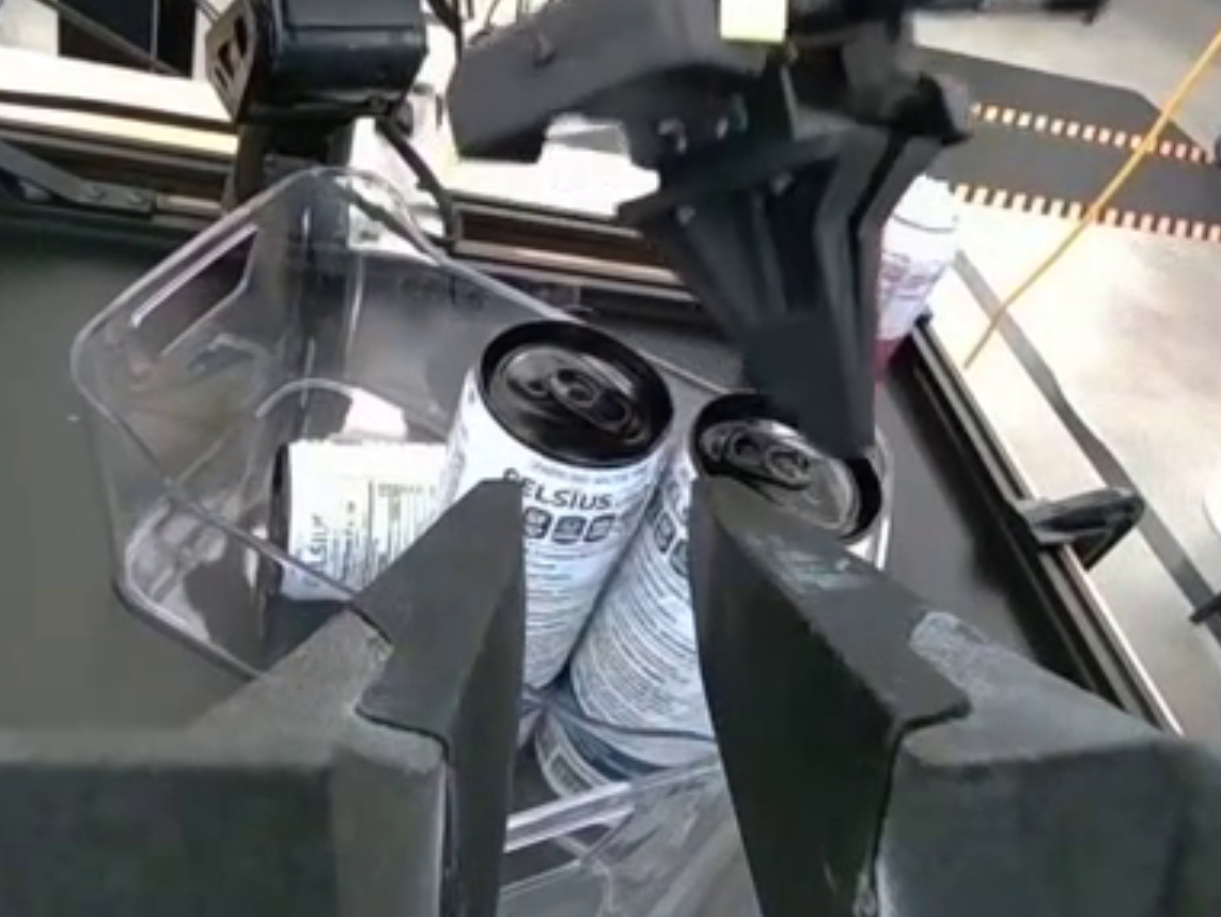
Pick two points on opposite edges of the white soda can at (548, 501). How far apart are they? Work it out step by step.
True size ~ 4.7 cm
Edge pixels: (445, 454), (626, 537)
Size in the image = sqrt((626 - 445)**2 + (537 - 454)**2) = 199 px
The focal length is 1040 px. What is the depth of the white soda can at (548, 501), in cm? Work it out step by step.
Distance from the camera = focal length * true size / size in the image = 1040 * 4.7 / 199 = 24.6 cm
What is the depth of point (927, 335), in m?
0.605
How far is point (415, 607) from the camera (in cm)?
7.4
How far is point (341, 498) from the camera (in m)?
0.360
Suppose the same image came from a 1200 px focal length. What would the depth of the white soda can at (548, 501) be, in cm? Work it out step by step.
Distance from the camera = focal length * true size / size in the image = 1200 * 4.7 / 199 = 28.3 cm
